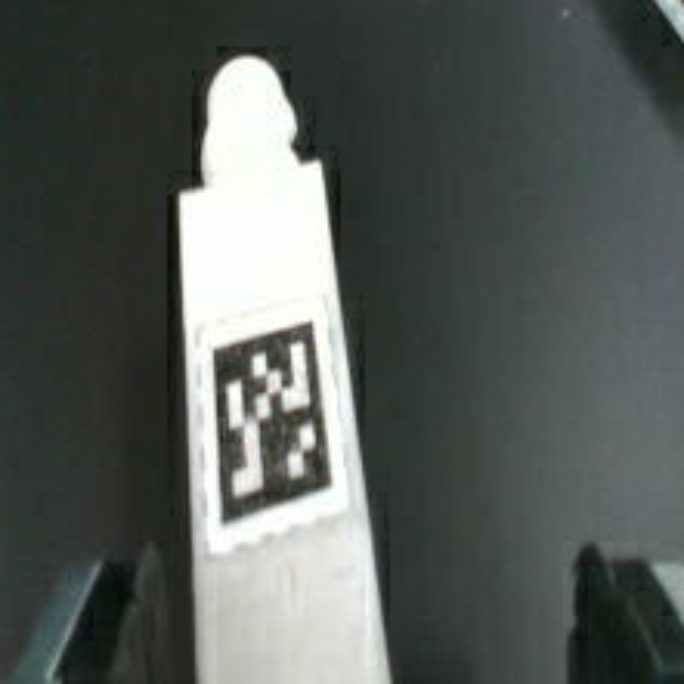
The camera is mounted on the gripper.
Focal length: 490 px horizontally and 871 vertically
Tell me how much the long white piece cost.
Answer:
The photo doesn't show what the long white piece cost, so I can't tell.
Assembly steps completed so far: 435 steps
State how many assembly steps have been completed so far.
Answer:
435 steps
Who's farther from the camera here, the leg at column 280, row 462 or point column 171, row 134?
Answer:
Point column 171, row 134
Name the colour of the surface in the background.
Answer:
The background surface is dark grey.
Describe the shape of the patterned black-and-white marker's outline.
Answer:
Four-sided, roughly rectangular
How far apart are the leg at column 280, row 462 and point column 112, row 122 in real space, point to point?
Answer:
About 93 mm
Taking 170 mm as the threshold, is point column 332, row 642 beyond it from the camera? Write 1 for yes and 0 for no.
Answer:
0
